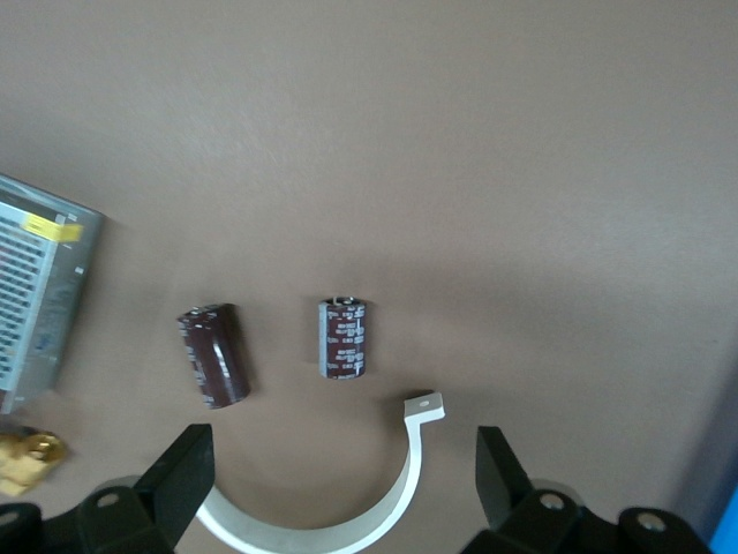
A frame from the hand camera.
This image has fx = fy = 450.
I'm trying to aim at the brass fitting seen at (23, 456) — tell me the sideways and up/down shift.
Left 8.6 inches, down 2.5 inches

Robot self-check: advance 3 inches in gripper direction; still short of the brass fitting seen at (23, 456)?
Yes

